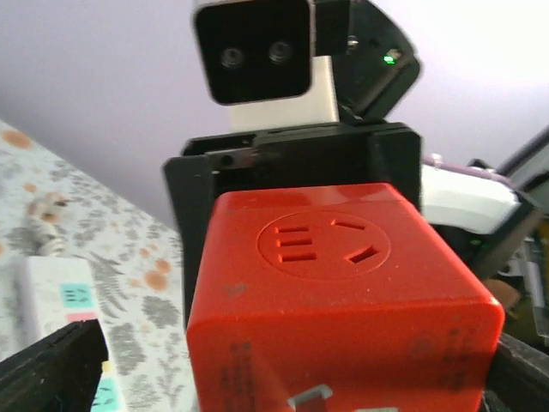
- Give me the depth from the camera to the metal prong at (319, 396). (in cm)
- Approximately 7.5 centimetres.
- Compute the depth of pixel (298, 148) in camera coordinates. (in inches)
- It's roughly 5.6 inches from the lens.
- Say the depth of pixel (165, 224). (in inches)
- Approximately 29.9 inches.
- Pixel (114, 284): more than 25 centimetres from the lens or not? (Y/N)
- Y
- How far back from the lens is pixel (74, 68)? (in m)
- Close to 0.645 metres.
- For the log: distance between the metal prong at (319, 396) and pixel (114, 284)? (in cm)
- It's about 52.1 centimetres.
